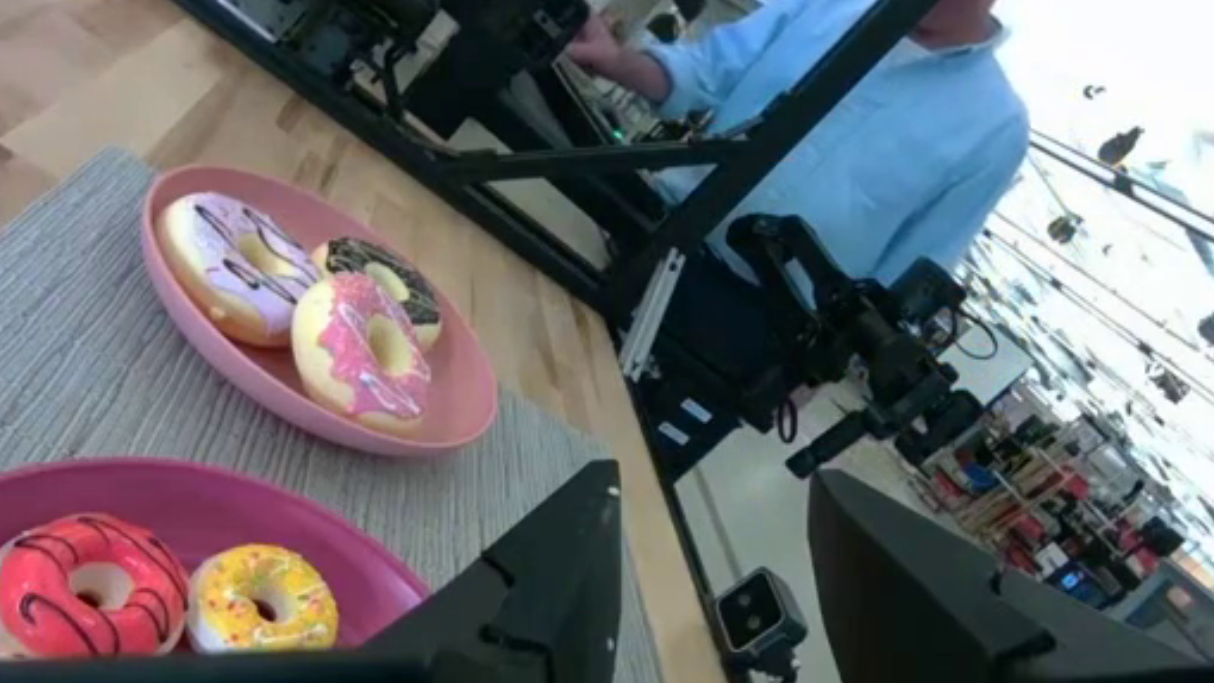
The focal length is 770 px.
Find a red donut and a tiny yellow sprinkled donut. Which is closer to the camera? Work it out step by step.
Red donut: pixel (82, 591), depth ≈ 21.0 cm
Tiny yellow sprinkled donut: pixel (260, 596), depth ≈ 25.2 cm
Comparison: 21.0 < 25.2
Closer to the camera: red donut
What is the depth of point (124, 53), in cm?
47.6
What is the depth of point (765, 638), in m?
0.474
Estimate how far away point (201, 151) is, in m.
0.460
